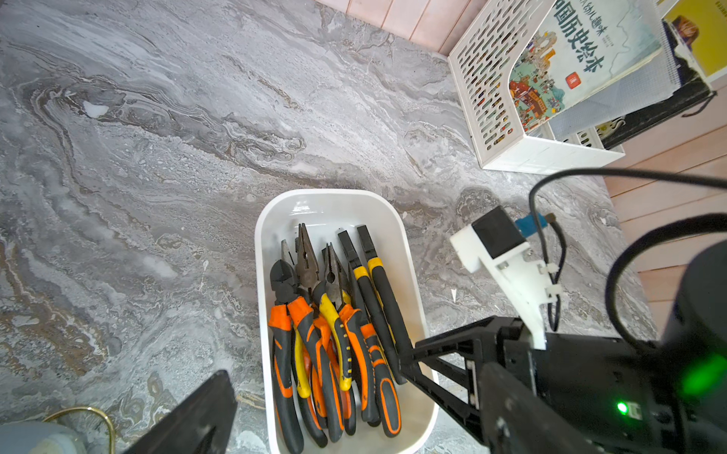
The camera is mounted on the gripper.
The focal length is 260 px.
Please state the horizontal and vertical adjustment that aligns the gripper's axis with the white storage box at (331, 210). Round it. 0.03 m left, 0.03 m down.
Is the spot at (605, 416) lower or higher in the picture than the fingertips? Lower.
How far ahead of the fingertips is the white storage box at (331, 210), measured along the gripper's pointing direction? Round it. Approx. 0.23 m.
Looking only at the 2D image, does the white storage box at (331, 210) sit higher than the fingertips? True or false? True.
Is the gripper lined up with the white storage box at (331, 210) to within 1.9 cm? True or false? False.
